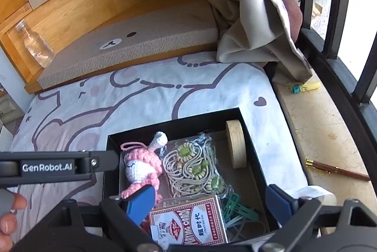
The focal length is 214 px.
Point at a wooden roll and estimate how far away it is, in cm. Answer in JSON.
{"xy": [236, 146], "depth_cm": 26.5}
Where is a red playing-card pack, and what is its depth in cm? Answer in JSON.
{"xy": [191, 222], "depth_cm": 22.6}
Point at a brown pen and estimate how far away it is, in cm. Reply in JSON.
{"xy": [337, 170], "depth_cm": 33.5}
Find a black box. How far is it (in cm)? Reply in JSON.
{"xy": [176, 125], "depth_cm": 29.8}
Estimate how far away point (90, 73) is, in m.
0.505
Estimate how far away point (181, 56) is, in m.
0.506
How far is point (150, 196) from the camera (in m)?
0.121
